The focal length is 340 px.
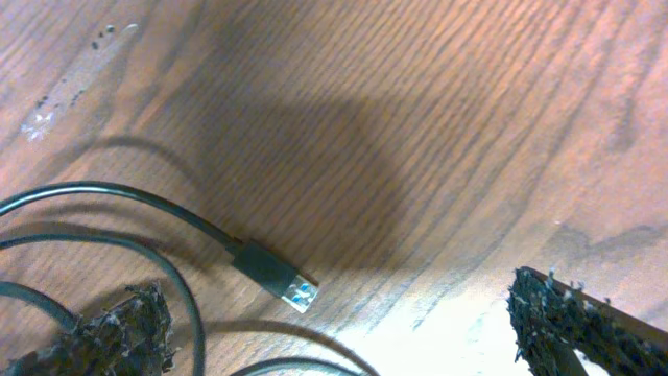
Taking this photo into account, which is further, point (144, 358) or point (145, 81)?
point (145, 81)

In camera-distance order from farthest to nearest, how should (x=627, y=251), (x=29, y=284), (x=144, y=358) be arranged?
(x=29, y=284) → (x=627, y=251) → (x=144, y=358)

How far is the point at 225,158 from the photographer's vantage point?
16.7cm

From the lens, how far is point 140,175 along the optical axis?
6.71 inches

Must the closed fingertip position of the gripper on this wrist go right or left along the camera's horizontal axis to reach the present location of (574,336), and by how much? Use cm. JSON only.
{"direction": "right", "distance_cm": 5.1}

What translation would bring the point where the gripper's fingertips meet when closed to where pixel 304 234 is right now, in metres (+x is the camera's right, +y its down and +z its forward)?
(-0.012, -0.012, 0.065)

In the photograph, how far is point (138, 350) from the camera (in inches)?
3.15

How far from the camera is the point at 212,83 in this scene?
172mm

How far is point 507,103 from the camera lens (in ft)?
0.52

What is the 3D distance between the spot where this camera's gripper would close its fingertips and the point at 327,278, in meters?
0.06

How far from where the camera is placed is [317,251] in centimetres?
15.9

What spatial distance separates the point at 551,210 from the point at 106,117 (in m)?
0.22

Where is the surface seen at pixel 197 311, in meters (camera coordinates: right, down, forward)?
(-0.063, 0.060, 0.160)

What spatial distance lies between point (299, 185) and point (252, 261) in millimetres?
42

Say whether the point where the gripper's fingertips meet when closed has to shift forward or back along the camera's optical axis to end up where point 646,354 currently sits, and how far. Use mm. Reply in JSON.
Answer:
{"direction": "back", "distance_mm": 40}

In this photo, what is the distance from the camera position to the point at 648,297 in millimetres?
144

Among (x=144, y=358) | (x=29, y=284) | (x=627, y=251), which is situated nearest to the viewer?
(x=144, y=358)

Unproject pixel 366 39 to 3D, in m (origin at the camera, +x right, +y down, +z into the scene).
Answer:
(0.018, -0.073, 0.167)

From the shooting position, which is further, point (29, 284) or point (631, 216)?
point (29, 284)

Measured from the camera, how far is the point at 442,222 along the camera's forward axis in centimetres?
15.5

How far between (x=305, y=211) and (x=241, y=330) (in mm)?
63

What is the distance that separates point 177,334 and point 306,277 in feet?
0.22

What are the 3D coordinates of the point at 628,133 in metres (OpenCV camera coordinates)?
(0.135, -0.024, 0.151)

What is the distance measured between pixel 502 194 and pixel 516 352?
0.07 metres

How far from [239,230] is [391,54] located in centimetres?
11.3

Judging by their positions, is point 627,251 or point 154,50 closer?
point 627,251

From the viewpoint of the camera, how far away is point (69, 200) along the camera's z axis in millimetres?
173
